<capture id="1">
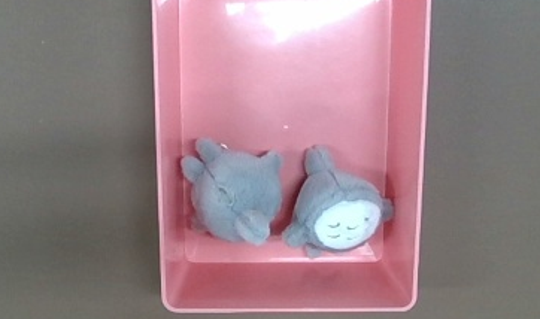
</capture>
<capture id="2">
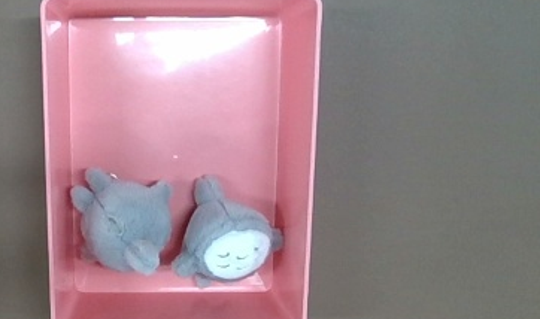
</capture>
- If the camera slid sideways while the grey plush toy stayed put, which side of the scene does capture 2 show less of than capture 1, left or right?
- left
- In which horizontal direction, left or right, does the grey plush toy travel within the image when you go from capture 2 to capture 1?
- right
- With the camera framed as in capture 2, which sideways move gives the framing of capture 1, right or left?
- left
